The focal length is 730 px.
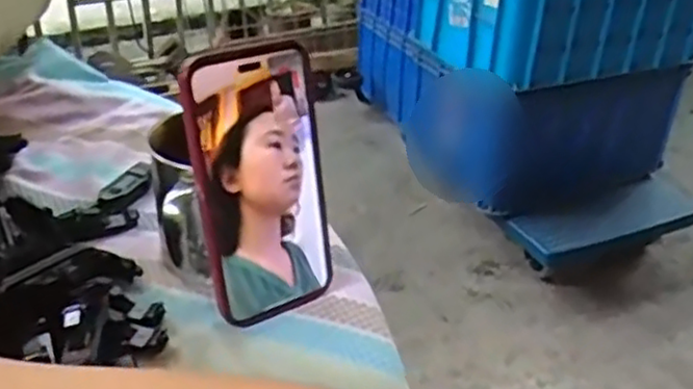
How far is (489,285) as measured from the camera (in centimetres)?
180.4

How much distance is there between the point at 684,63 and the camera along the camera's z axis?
1.786 m

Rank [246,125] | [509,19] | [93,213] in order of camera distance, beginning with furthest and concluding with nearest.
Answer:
[509,19] > [93,213] > [246,125]

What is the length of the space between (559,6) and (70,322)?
137.8 cm

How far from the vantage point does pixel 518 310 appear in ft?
5.649

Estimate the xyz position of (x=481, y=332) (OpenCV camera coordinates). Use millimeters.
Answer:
(305, 312, 1651)

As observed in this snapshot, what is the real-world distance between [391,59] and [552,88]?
38.31 inches

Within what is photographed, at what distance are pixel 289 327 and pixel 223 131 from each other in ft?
0.410

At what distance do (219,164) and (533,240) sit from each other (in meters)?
1.448

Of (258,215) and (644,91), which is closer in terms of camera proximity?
(258,215)

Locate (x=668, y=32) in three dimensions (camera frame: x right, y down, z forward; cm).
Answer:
(75.2, -37.8, 170.4)

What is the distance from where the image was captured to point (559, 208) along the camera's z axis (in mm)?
1844

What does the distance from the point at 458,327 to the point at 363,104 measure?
4.035 feet

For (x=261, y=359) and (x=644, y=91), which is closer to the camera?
(x=261, y=359)

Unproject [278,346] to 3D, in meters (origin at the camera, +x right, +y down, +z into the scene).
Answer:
(-0.039, 0.088, 0.422)

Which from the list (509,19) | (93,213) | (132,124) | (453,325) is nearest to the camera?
(93,213)

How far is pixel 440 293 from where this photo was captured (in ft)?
5.784

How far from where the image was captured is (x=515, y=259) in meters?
1.901

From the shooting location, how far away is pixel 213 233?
1.357 ft

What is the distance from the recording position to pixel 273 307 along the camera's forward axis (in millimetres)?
446

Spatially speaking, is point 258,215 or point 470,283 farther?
point 470,283

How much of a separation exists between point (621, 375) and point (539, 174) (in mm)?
495

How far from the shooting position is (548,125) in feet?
5.586
